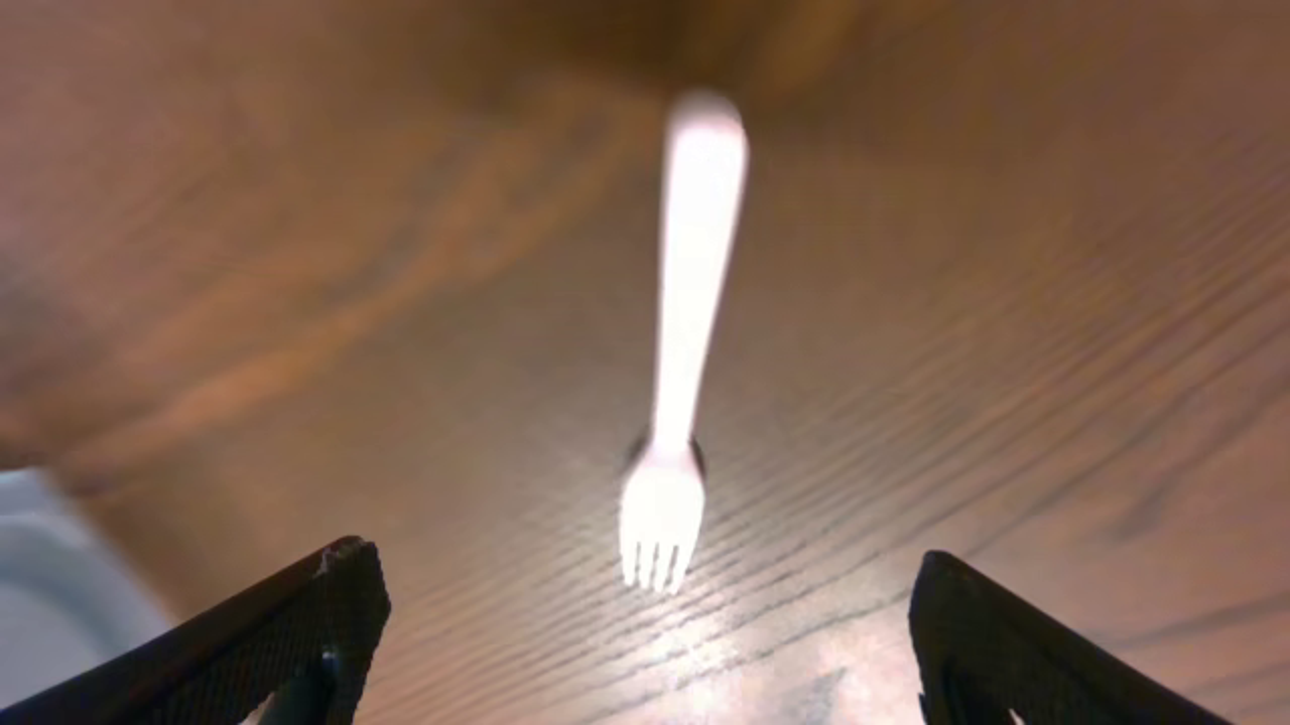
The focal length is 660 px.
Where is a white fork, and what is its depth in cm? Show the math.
Location: (660, 510)
Opposite edges: (652, 584), (714, 94)
Size in the image = √((714 - 652)² + (584 - 94)²) = 494 px
Physical size ≈ 16.4 cm
Distance from the camera = focal length · physical size / size in the image = 660 · 16.4 / 494 = 21.9 cm
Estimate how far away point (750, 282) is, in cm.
20.9
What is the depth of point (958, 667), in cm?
8.1
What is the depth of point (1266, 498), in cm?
20.6
